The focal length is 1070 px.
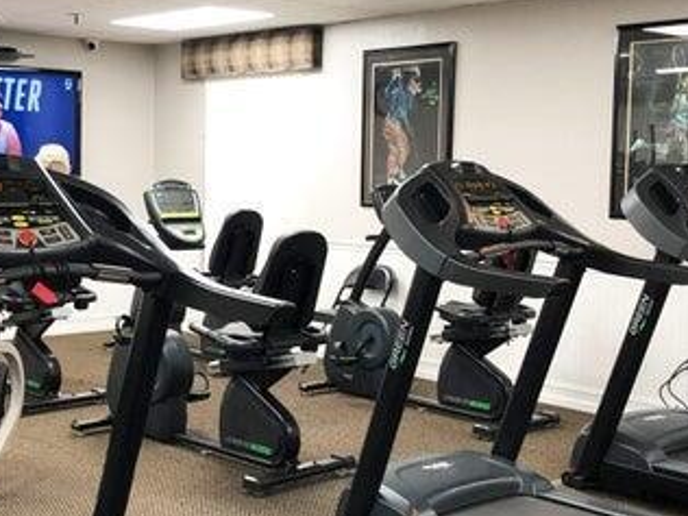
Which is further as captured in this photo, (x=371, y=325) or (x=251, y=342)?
(x=371, y=325)

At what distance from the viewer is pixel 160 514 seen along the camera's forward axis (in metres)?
4.48

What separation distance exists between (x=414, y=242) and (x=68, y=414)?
3122mm

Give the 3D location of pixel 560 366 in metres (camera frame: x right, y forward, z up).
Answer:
(1.38, 6.94, -0.70)

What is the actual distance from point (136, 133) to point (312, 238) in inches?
201

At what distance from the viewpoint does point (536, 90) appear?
6957mm

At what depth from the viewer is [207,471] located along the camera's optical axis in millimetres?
5116

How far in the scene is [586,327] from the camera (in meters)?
6.82

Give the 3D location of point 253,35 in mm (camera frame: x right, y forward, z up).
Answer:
(-727, 8602, 1775)

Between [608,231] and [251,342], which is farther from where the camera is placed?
[608,231]

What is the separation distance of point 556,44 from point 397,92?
1.32 metres

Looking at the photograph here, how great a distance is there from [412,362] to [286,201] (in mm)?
4829

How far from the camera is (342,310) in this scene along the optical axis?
6.40m

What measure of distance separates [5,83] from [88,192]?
242 inches

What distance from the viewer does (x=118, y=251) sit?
8.99ft

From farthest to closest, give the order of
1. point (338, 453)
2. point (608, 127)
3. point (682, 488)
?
point (608, 127) > point (338, 453) > point (682, 488)

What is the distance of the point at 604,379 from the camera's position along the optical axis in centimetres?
671

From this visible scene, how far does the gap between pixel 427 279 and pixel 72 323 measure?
5939 millimetres

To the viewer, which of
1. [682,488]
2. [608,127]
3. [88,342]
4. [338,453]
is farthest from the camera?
[88,342]

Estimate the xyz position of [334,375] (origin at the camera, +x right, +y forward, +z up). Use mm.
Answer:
(-66, 6978, -767)

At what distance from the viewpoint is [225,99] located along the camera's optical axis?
9.11 m

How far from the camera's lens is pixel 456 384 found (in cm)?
636
